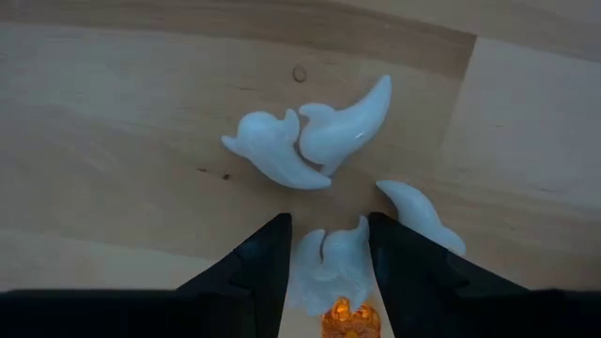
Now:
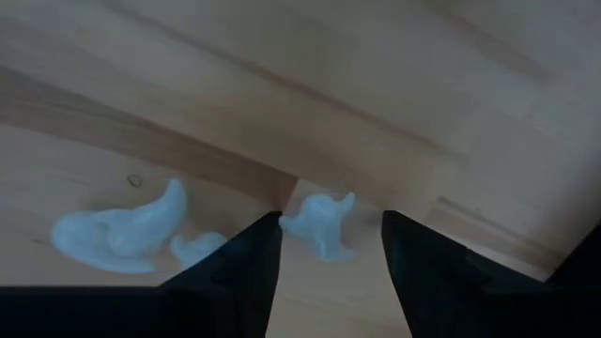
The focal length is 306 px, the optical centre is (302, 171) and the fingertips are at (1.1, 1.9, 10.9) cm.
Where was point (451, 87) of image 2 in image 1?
out of view
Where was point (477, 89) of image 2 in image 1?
out of view
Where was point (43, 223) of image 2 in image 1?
[206, 145]
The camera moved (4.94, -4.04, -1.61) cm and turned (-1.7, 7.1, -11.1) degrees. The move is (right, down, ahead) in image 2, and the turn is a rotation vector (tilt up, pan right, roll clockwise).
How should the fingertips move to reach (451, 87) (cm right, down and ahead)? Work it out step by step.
Match in image 1: out of view, so can't triangulate
Depth ≈ 9.0 cm
Right of the camera = (x - centre x) × depth / focal length = (451 - 302) × 9.0 / 306 = 4.4 cm
Down from the camera = (y - centre y) × depth / focal length = (87 - 171) × 9.0 / 306 = -2.5 cm
Offset = (right, down, depth) - fingertips = (4.4, -2.5, 9.0) - (1.1, 1.9, 10.9) = (3.3, -4.4, -1.9) cm
Between the fingers? no
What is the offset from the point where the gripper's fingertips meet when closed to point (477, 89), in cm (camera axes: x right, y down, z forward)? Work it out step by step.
Match in image 1: out of view, so can't triangulate
Depth ≈ 9.0 cm
Right of the camera = (x - centre x) × depth / focal length = (477 - 302) × 9.0 / 306 = 5.1 cm
Down from the camera = (y - centre y) × depth / focal length = (89 - 171) × 9.0 / 306 = -2.4 cm
Offset = (right, down, depth) - fingertips = (5.1, -2.4, 9.0) - (1.1, 1.9, 10.9) = (4.0, -4.3, -1.9) cm
Between the fingers? no
